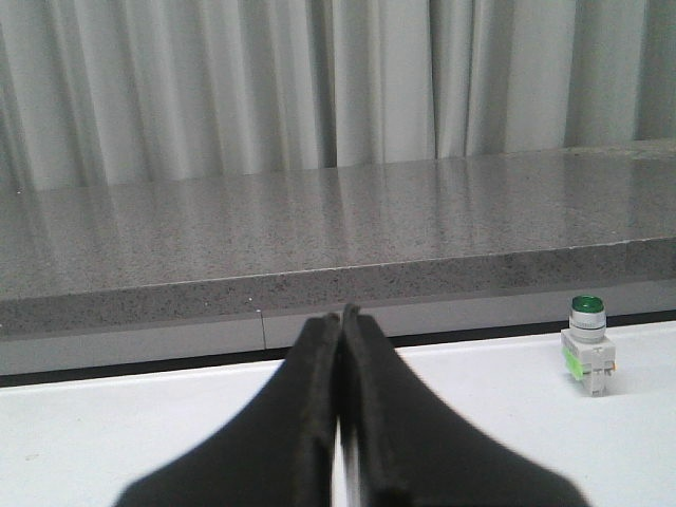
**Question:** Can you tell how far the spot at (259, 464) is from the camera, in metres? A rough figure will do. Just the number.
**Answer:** 0.06

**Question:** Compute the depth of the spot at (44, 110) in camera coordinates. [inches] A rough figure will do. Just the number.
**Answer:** 42

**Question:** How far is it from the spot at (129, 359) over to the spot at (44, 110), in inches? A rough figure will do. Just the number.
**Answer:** 29

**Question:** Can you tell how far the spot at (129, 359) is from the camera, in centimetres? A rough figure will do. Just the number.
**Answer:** 54

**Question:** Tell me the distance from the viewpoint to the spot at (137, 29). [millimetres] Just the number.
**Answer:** 1018

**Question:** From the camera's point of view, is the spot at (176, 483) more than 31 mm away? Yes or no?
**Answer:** yes

